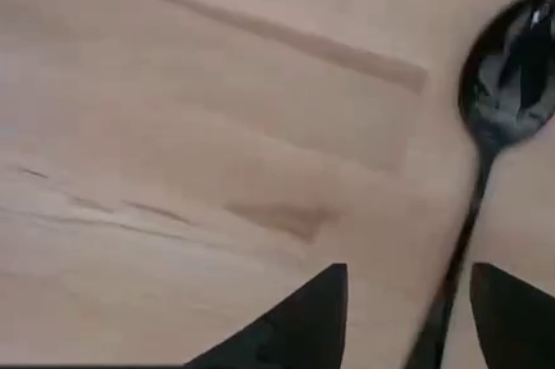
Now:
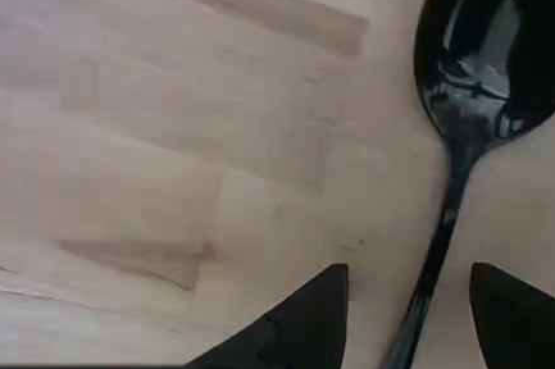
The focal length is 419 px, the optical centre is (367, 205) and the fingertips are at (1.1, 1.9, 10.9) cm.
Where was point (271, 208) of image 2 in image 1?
[366, 185]
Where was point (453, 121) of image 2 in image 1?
[482, 129]
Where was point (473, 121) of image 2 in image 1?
[495, 128]
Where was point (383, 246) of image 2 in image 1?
[437, 213]
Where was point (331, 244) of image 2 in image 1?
[403, 210]
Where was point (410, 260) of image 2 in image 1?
[453, 225]
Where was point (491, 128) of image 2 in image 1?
[506, 134]
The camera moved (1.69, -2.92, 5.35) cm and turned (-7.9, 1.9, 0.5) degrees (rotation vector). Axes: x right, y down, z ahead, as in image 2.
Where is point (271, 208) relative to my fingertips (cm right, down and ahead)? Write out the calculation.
Same point in image 1: (366, 185)
Lens distortion: small
With the camera's turn undone = (366, 185) rotated by (7.9, -1.9, -0.5) degrees = (352, 126)
Parallax in y = 126 - 208 = -82 px
Pixels from centre = 126 - 205 = -79 px
Depth = (focal length · move down - pixels from centre · move ahead) / parallax = (419 · (-2.92) - (-79) · 5.35) / (-82) = (-1223.48 - (-422.65)) / (-82) = -800.83 / (-82) = 9.8 cm
Right of the camera = (x - centre x) · depth / focal length = (271 - 367) · 9.8 / 419 = -2.2 cm
Down from the camera = (y - centre y) · depth / focal length = (208 - 205) · 9.8 / 419 = 0.1 cm
From the fingertips = (right, down, depth) - fingertips = (-2.2, 0.1, 9.8) - (1.1, 1.9, 10.9) = (-3.3, -1.8, -1.1) cm
Would the fingertips close on that exact spot? no
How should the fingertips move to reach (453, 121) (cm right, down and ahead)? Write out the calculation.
Same point in image 1: (482, 129)
Lens distortion: small
With the camera's turn undone = (482, 129) rotated by (7.9, -1.9, -0.5) degrees = (470, 67)
Parallax in y = 67 - 121 = -54 px
Pixels from centre = 67 - 205 = -138 px
Depth = (focal length · move down - pixels from centre · move ahead) / parallax = (419 · (-2.92) - (-138) · 5.35) / (-54) = (-1223.48 - (-738.3)) / (-54) = -485.18 / (-54) = 9.0 cm
Right of the camera = (x - centre x) · depth / focal length = (453 - 367) · 9.0 / 419 = 1.8 cm
Down from the camera = (y - centre y) · depth / focal length = (121 - 205) · 9.0 / 419 = -1.8 cm
From the fingertips = (right, down, depth) - fingertips = (1.8, -1.8, 9.0) - (1.1, 1.9, 10.9) = (0.7, -3.7, -1.9) cm
Would the fingertips close on that exact spot? no
